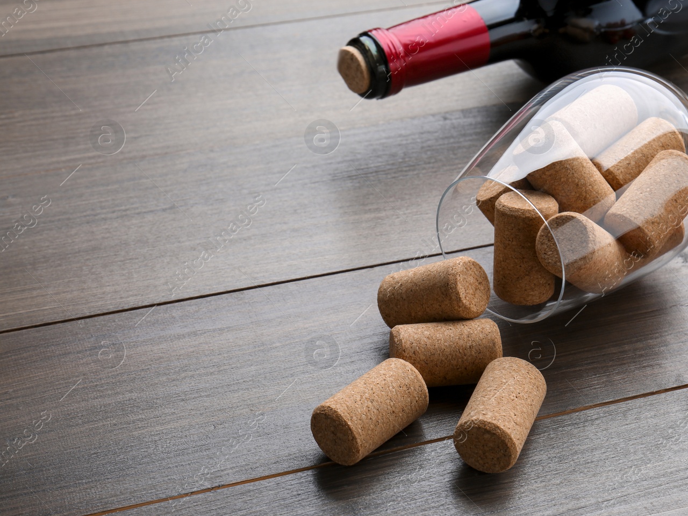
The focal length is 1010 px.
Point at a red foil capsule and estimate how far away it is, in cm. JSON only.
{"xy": [434, 45], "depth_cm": 42.4}
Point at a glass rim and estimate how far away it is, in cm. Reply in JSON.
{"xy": [546, 224], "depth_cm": 33.2}
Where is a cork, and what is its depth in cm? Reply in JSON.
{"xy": [521, 248], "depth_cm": 34.2}
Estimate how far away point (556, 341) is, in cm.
36.8
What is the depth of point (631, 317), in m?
0.38
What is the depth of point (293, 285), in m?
0.39
